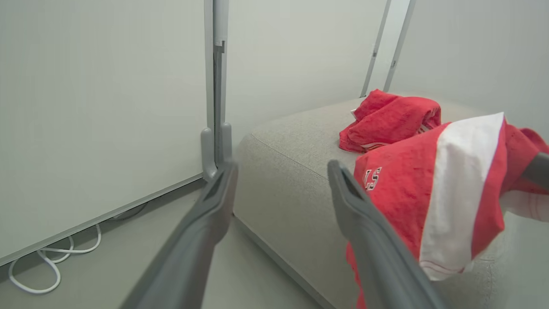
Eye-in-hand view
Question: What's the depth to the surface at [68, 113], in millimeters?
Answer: 506

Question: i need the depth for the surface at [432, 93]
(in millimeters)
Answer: 1203

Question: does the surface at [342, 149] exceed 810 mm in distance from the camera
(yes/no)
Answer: No

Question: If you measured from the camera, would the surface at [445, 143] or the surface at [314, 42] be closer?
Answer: surface at [445, 143]

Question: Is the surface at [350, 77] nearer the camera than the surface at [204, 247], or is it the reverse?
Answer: surface at [204, 247]

